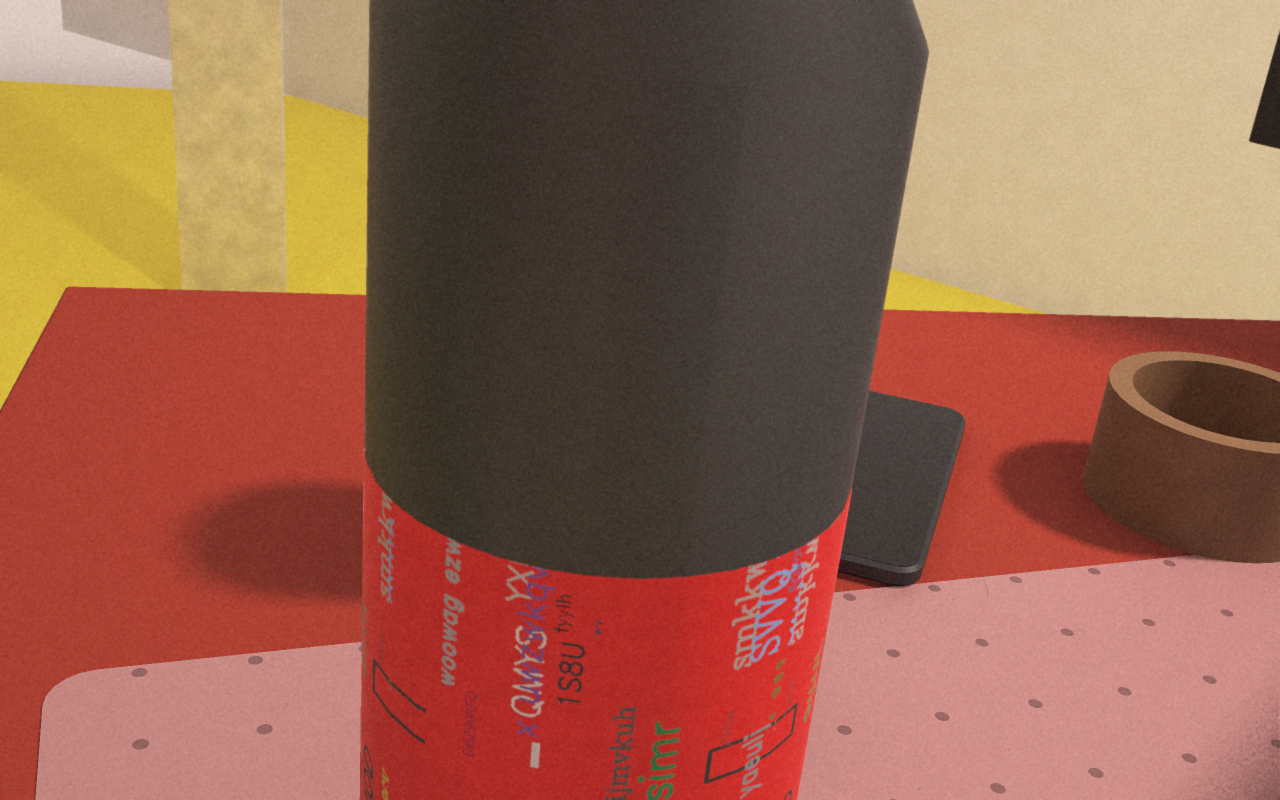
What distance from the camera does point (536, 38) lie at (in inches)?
7.54

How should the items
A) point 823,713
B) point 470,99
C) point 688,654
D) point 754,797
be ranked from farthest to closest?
point 823,713 → point 754,797 → point 688,654 → point 470,99

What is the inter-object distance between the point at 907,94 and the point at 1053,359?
1.793 feet

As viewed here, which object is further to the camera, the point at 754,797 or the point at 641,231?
the point at 754,797

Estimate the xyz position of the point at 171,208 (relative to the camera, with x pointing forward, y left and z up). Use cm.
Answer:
(355.7, 115.6, 47.2)

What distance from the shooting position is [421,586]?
0.776ft

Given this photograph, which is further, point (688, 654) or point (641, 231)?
point (688, 654)

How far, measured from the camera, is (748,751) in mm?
249

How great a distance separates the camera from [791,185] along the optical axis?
0.659 ft

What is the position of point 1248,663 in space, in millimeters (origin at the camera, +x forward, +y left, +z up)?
(497, -210, -91)

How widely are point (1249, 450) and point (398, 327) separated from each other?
414mm

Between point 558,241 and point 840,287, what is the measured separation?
0.044 m

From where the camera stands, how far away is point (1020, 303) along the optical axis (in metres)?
3.486

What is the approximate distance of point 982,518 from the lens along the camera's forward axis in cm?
57.4

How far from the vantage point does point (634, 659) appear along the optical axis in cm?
22.9

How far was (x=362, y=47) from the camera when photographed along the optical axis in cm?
438.6

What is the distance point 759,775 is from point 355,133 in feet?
13.854

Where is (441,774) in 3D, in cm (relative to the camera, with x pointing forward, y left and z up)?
(24.8, 3.4, -6.5)

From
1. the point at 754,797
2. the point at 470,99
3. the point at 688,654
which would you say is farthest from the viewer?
the point at 754,797

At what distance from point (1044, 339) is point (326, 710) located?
1.521 feet

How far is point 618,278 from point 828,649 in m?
0.305

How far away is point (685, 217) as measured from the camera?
0.649ft
